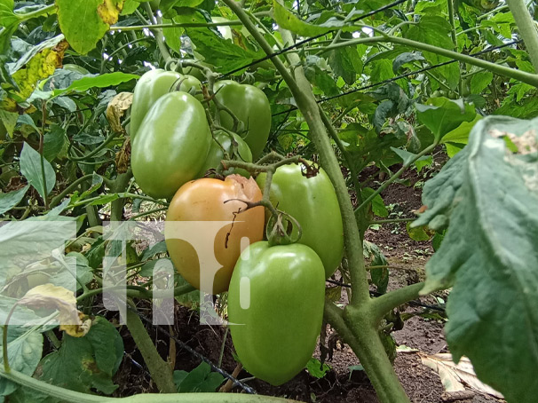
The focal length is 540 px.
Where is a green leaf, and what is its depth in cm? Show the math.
Position in the image: (96, 82)
Edge pixels: (51, 92), (137, 75)
Size in pixels = sqrt((137 - 51)**2 + (92 - 75)**2) = 88 px
Physical size ~ 5.6 cm
Distance = focal length * physical size / size in pixels = 540 * 5.6 / 88 = 34.4 cm
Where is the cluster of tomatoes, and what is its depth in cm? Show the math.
Position in the image: (236, 217)
Edge pixels: (162, 70), (308, 358)
Size in pixels = sqrt((308 - 162)**2 + (358 - 70)**2) = 323 px
Physical size ~ 18.5 cm
Distance = focal length * physical size / size in pixels = 540 * 18.5 / 323 = 30.9 cm
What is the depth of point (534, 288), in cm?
17.1
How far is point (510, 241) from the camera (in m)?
0.177
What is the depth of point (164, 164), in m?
0.312
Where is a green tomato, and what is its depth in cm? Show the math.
Position in the image: (275, 309)
Edge pixels: (272, 383), (280, 247)
Size in pixels = sqrt((280 - 272)**2 + (383 - 247)**2) = 136 px
Physical size ~ 7.0 cm
Distance = focal length * physical size / size in pixels = 540 * 7.0 / 136 = 27.8 cm
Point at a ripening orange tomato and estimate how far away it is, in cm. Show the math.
Position in the image: (212, 229)
Edge pixels: (190, 283), (234, 174)
Size in pixels = sqrt((234 - 190)**2 + (283 - 174)**2) = 118 px
Physical size ~ 6.6 cm
Distance = focal length * physical size / size in pixels = 540 * 6.6 / 118 = 30.2 cm
